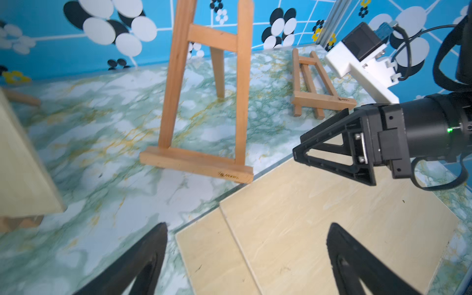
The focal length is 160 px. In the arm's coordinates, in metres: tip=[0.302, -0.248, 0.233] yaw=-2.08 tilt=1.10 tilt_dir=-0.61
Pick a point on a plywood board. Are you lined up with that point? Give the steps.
Plywood board: pixel (218, 273)
Where the gripper would land if lowered vertically: (218, 252)
Offset right in the picture ≈ 0.003 m
Offset up in the picture ≈ -0.026 m
Picture right, in the arm's axes = (cos(yaw), sin(yaw)) = (cos(-2.08), sin(-2.08)) = (-0.487, -0.873)
Picture up, in the arm's axes = (-sin(yaw), cos(yaw)) = (0.873, -0.487)
Move = offset right × picture right + offset up × picture up = 0.003 × (-0.487, -0.873) + (-0.026) × (0.873, -0.487) = (-0.024, 0.010) m
Target = tip + move = (0.302, -0.248) + (-0.024, 0.010) = (0.278, -0.238) m
Length of the move = √((-0.024)² + 0.010²) = 0.026 m
Lined up (within 0.02 m)? 0.026 ≥ 0.02, so no
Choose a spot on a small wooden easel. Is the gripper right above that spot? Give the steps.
Small wooden easel: pixel (310, 99)
Where the gripper would land if lowered vertically: (218, 252)
Offset right in the picture ≈ 0.214 m
Offset up in the picture ≈ 0.324 m
Picture right, in the arm's axes = (cos(yaw), sin(yaw)) = (cos(-2.08), sin(-2.08)) = (-0.487, -0.873)
Picture up, in the arm's axes = (-sin(yaw), cos(yaw)) = (0.873, -0.487)
Move = offset right × picture right + offset up × picture up = 0.214 × (-0.487, -0.873) + 0.324 × (0.873, -0.487) = (0.179, -0.345) m
Target = tip + move = (0.302, -0.248) + (0.179, -0.345) = (0.481, -0.593) m
Length of the move = √(0.179² + (-0.345)²) = 0.389 m
Lined up (within 0.02 m)? 0.389 ≥ 0.02, so no
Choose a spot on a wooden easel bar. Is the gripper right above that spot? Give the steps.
Wooden easel bar: pixel (222, 40)
Where the gripper would land if lowered vertically: (218, 252)
Offset right in the picture ≈ -0.029 m, after correcting for the viewing angle (in raw pixels, the point is right of the landing spot)
Offset up in the picture ≈ 0.215 m
Picture right, in the arm's axes = (cos(yaw), sin(yaw)) = (cos(-2.08), sin(-2.08)) = (-0.487, -0.873)
Picture up, in the arm's axes = (-sin(yaw), cos(yaw)) = (0.873, -0.487)
Move = offset right × picture right + offset up × picture up = -0.029 × (-0.487, -0.873) + 0.215 × (0.873, -0.487) = (0.202, -0.079) m
Target = tip + move = (0.302, -0.248) + (0.202, -0.079) = (0.504, -0.327) m
Length of the move = √(0.202² + (-0.079)²) = 0.217 m
Lined up (within 0.02 m)? 0.217 ≥ 0.02, so no
